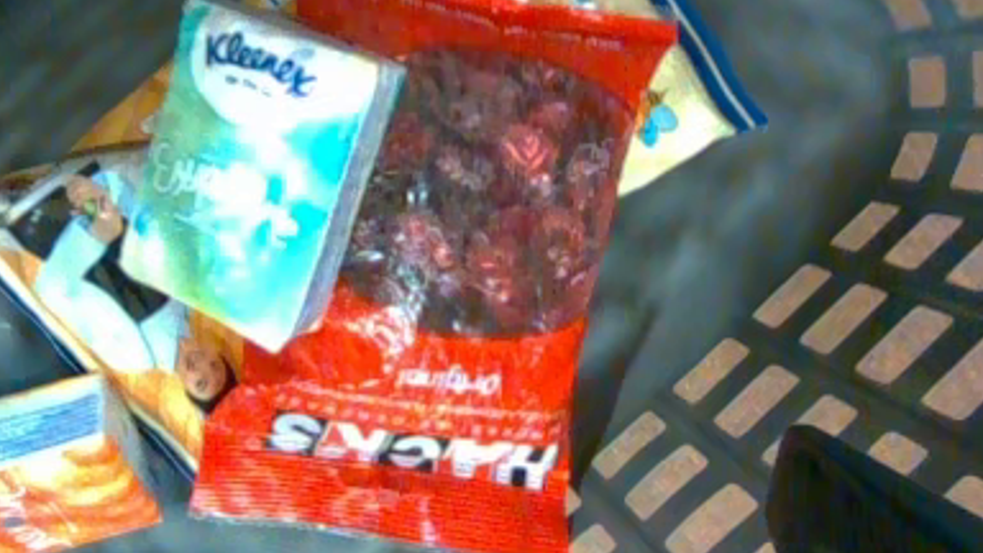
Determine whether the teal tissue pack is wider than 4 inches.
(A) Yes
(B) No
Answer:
B
